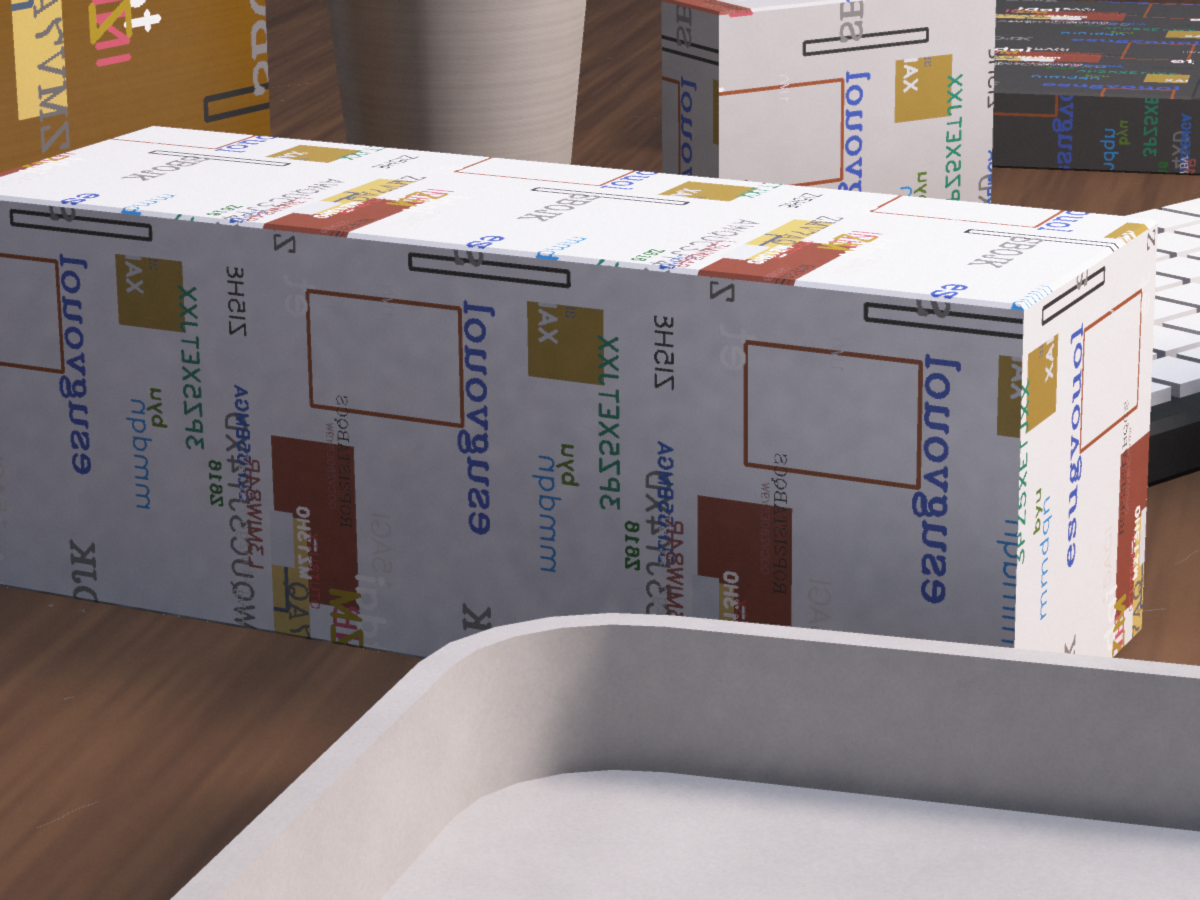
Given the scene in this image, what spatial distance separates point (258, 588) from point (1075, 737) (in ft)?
0.540

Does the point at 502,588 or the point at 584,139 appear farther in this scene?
the point at 584,139

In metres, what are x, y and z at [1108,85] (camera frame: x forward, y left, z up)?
(0.972, -0.154, 0.110)

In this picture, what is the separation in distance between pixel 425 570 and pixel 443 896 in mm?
107

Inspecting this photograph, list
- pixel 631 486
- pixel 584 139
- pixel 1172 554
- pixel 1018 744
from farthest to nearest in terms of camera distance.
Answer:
pixel 584 139 > pixel 1172 554 > pixel 631 486 > pixel 1018 744

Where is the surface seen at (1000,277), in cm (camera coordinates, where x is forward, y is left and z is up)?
(51.8, -6.4, 2.8)

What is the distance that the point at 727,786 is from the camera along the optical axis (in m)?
0.506

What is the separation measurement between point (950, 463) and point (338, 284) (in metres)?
0.115

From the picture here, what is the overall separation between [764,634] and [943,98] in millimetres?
377

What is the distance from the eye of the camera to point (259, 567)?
0.581 m

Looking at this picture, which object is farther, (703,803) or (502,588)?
(502,588)

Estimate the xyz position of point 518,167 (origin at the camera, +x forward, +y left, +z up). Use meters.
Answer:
(0.605, 0.015, 0.053)

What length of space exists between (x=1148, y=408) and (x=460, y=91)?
0.253 meters

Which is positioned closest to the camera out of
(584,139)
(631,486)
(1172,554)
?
(631,486)

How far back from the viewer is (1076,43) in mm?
1045

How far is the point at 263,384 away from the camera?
57.0 centimetres

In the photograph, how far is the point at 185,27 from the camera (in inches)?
29.42

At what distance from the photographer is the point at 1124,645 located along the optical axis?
57.1 cm

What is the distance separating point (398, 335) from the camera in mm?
554

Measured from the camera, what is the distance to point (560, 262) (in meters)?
0.536

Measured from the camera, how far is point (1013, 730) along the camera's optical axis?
49.1cm

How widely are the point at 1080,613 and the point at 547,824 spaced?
108 millimetres

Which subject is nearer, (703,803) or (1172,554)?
(703,803)
